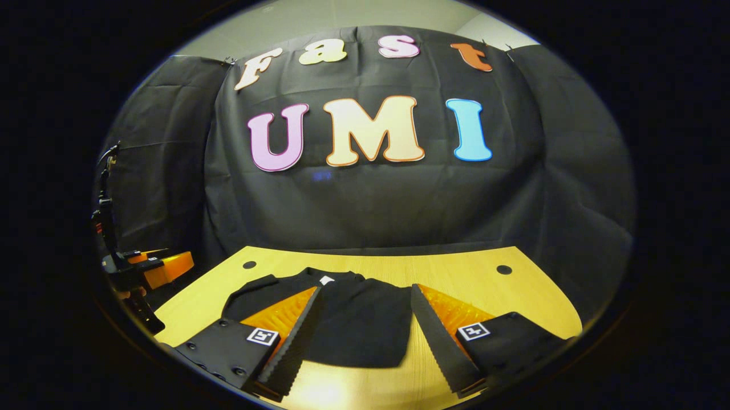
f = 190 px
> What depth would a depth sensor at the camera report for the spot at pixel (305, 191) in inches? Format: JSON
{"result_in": 26.8}
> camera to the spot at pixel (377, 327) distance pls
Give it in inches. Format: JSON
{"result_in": 11.5}
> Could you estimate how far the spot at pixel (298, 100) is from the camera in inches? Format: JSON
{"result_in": 22.1}
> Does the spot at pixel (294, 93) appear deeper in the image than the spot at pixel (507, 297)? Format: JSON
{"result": true}
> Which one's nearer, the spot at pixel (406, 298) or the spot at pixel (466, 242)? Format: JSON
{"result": "spot at pixel (406, 298)"}
